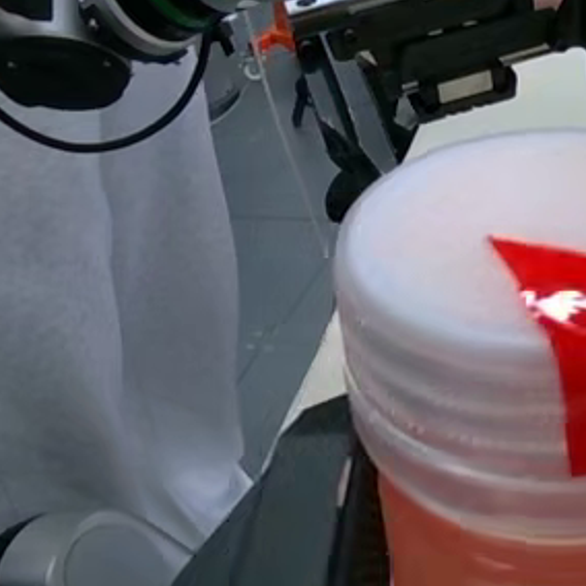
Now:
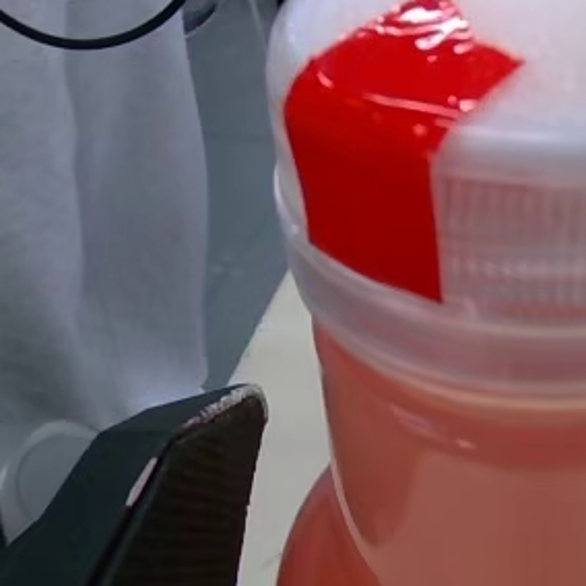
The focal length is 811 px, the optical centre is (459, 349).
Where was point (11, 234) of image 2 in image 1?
[52, 330]
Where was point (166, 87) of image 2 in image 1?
[194, 181]
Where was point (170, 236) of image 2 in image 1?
[202, 320]
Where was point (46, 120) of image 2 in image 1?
[83, 221]
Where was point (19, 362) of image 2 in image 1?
[62, 451]
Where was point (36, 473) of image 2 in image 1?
[82, 563]
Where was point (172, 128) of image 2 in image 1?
[201, 219]
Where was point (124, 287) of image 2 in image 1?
[161, 372]
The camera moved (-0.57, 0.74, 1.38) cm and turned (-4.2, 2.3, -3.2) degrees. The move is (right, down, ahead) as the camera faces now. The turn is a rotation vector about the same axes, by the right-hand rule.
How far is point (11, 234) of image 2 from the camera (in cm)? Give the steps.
Same point in image 1: (52, 330)
Lens distortion: too large to triangulate
Estimated depth ≈ 61.3 cm
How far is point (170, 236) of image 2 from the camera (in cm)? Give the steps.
Same point in image 1: (202, 320)
Lens distortion: small
With the camera's turn undone = (202, 320) rotated by (4.2, -2.3, 3.2) degrees = (168, 244)
Disparity in y = 244 - 236 = 8 px, too small to triangulate
Estimated depth ≈ 81.3 cm
